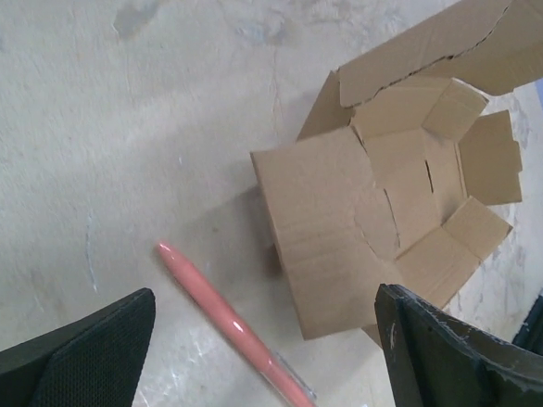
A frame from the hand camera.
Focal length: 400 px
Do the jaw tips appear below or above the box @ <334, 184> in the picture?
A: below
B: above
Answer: A
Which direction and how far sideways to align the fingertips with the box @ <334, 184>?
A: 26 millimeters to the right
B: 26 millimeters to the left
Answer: A
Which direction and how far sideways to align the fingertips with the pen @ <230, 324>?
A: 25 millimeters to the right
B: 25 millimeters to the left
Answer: B
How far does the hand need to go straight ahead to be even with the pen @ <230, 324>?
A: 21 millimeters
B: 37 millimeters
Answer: A
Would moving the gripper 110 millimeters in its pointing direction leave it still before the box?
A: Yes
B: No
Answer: B
